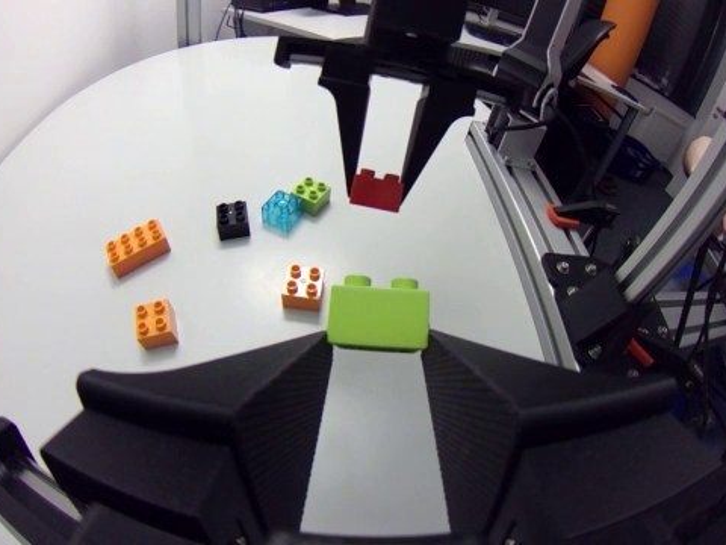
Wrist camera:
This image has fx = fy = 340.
How much more distant than the red brick at (377, 188) is the orange brick at (303, 285)? 6.7cm
Tell me if the green brick at (378, 315) is farther away than the point at (188, 236). Write 1 for yes and 0 for no. 0
What's the straight distance from the red brick at (377, 188) over to the orange brick at (303, 285)? 10.8cm
What depth would a depth sensor at the camera report for the point at (194, 274)? 28.6cm
Given the point at (511, 232) and the point at (354, 20), return the one farther from the camera. the point at (354, 20)
